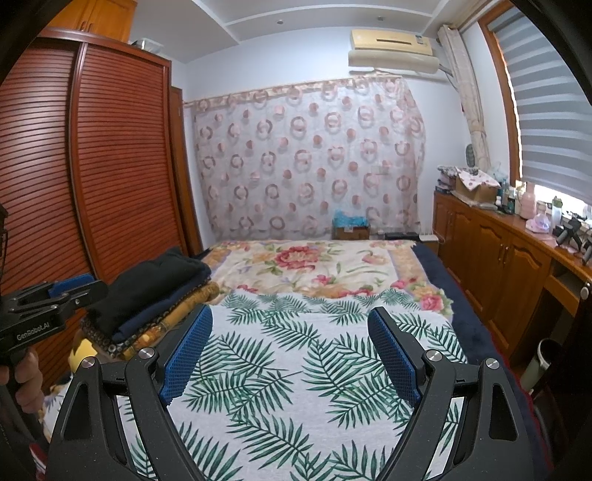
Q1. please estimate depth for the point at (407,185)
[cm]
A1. 187.0

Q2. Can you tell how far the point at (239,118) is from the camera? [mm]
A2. 1928

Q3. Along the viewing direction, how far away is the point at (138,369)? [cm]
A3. 6.0

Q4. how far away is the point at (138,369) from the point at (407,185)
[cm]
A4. 222.6

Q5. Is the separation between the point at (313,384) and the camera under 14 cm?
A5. no

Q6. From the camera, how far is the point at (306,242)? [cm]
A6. 153.6

